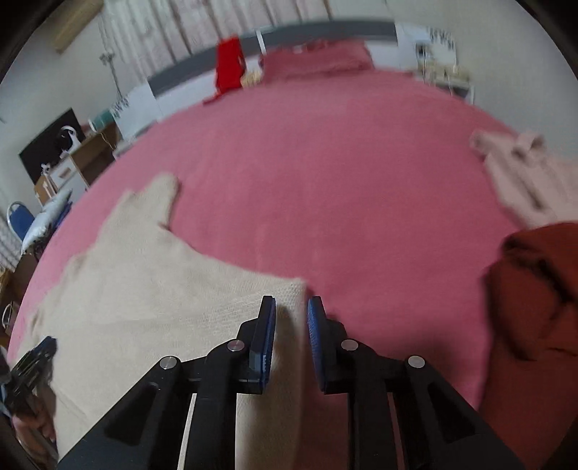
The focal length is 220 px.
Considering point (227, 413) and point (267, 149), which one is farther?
point (267, 149)

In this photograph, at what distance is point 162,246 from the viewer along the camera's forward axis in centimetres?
24.3

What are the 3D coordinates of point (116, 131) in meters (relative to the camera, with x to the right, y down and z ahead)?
(-1.776, -1.182, 1.544)

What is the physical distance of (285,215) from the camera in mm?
243

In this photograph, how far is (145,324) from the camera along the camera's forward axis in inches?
6.62

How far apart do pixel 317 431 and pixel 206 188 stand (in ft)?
1.116

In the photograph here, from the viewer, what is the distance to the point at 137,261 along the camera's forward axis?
0.236 meters

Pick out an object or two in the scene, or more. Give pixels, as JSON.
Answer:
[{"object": "dark red garment", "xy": [535, 289]}]

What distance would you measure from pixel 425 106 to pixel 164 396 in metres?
0.668

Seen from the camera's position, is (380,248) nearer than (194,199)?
Yes

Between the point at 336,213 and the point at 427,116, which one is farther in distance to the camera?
the point at 427,116

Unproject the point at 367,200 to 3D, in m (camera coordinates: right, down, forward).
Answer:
(0.086, -0.050, 0.230)

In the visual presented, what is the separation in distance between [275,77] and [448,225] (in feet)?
4.780

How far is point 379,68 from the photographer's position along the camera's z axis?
1020 millimetres

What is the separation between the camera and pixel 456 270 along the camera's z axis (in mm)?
153

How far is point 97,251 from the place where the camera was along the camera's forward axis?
287mm

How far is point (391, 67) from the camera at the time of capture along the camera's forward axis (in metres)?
1.064

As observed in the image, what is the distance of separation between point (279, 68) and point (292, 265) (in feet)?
4.943
